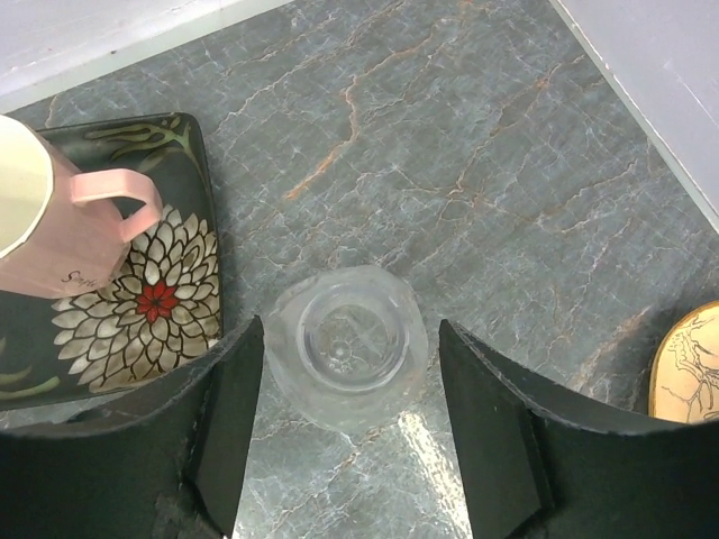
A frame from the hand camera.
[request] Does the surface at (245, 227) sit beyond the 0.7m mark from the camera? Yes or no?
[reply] No
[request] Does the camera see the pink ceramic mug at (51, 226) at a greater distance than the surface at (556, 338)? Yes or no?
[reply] No
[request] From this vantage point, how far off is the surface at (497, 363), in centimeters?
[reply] ~10.5cm
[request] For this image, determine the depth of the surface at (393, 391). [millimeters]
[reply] ~307mm
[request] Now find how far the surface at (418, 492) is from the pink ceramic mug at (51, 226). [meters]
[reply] ~0.268m
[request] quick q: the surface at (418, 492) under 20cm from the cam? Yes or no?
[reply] No
